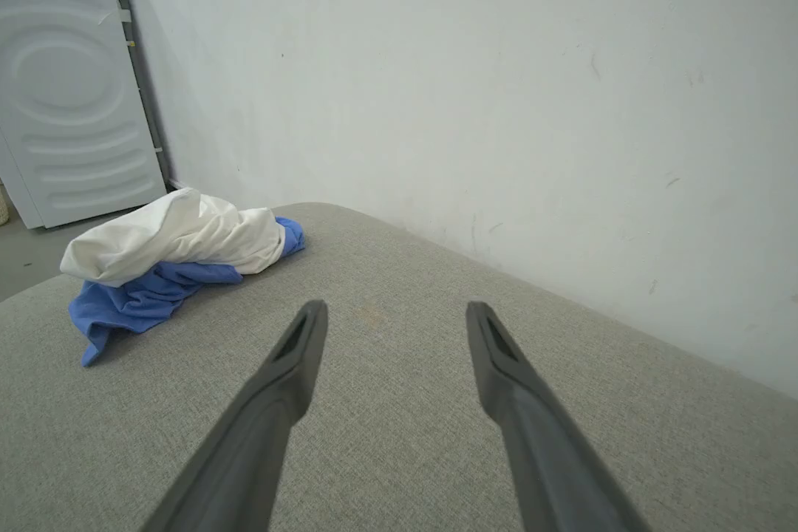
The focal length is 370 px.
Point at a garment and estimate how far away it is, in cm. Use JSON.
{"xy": [188, 227], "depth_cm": 33.3}
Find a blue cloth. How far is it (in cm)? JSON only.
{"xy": [131, 307], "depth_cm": 31.4}
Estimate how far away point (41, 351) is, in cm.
30.3
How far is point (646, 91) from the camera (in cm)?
37.1
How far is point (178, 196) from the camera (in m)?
0.33
